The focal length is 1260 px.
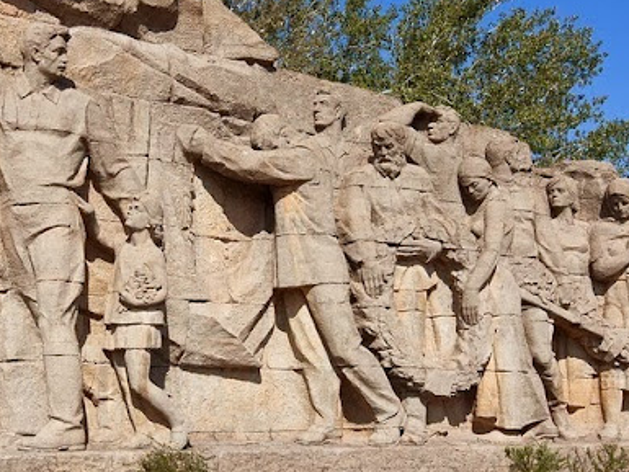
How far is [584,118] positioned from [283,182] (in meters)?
16.7

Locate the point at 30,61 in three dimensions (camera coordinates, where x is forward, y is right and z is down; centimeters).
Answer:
(1006, -229, -141)

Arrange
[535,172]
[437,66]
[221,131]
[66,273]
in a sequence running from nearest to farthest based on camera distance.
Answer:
1. [66,273]
2. [221,131]
3. [535,172]
4. [437,66]

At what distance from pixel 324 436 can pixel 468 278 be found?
2.48 m

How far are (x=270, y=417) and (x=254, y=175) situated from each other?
85.5 inches

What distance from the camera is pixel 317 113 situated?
12.2 m

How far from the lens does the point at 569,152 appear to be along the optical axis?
2646cm

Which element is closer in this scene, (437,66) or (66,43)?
(66,43)

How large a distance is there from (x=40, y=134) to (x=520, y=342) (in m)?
5.61

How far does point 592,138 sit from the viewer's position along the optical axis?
26.8m

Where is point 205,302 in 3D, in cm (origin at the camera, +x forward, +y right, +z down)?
(1099, -95, 58)

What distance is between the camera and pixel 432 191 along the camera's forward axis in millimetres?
12722

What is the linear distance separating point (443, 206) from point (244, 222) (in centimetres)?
230

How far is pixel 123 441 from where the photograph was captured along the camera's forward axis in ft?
33.2

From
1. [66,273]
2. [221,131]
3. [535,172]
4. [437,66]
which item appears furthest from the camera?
[437,66]

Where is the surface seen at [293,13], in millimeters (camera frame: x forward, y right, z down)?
(26018, -436, -4590)

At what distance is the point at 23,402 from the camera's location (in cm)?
972

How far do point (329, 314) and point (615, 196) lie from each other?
15.2ft

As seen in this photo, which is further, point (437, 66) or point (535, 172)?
point (437, 66)

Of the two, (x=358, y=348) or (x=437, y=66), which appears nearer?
(x=358, y=348)

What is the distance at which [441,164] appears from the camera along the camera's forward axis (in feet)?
42.6

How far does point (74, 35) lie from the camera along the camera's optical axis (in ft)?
35.1

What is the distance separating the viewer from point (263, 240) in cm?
1162
